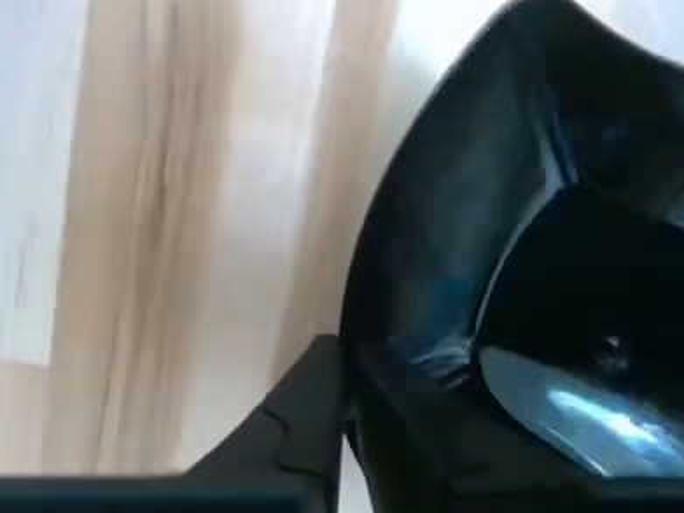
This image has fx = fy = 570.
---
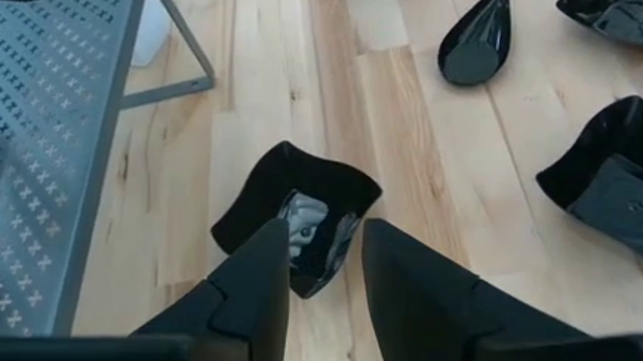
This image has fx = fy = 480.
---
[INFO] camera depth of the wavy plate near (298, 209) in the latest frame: 33.6 centimeters.
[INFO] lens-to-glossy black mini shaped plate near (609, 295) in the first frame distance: 11.5 centimeters.
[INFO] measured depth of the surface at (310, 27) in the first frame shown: 10.3 centimeters.
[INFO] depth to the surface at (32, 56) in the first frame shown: 9.9 centimeters.
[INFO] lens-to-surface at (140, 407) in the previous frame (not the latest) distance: 11.3 centimeters.
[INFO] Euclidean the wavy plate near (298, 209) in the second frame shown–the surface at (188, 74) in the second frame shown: 19.1 centimeters.
